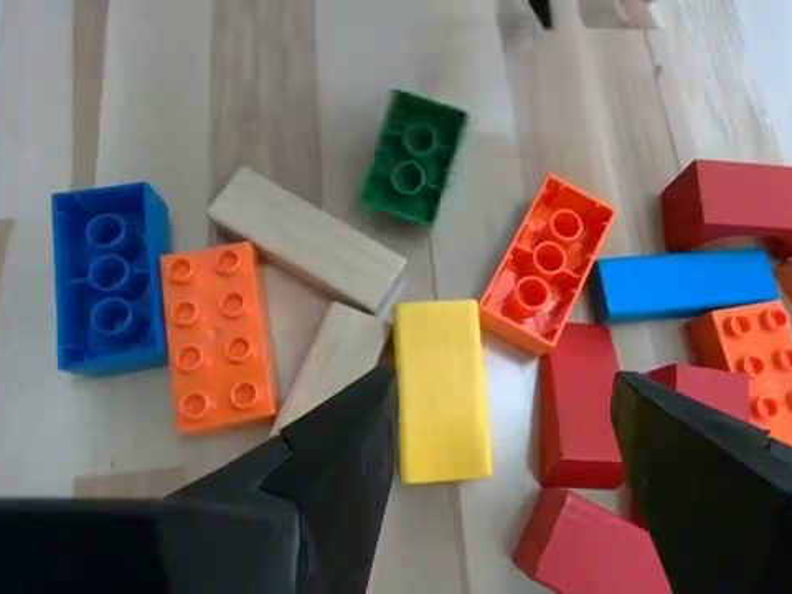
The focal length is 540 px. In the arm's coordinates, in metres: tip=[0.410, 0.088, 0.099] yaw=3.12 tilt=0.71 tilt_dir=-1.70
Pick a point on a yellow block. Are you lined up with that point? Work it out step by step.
Yellow block: at (441, 388)
Going straight down, the gripper lands at: (475, 430)
Offset right in the image ≈ -0.011 m
Offset up in the image ≈ 0.014 m
Image right, in the arm's axes = (cos(yaw), sin(yaw)) = (cos(3.12), sin(3.12)) = (-1.000, 0.022)
Image up, in the arm's axes = (-sin(yaw), cos(yaw)) = (-0.022, -1.000)
Move = offset right × image right + offset up × image up = -0.011 × (-1.000, 0.022) + 0.014 × (-0.022, -1.000) = (0.011, -0.014) m
Target = tip + move = (0.410, 0.088) + (0.011, -0.014) = (0.421, 0.074) m
Length of the move = √(0.011² + (-0.014)²) = 0.018 m
Lined up (within 0.02 m)? 0.018 < 0.02, so yes
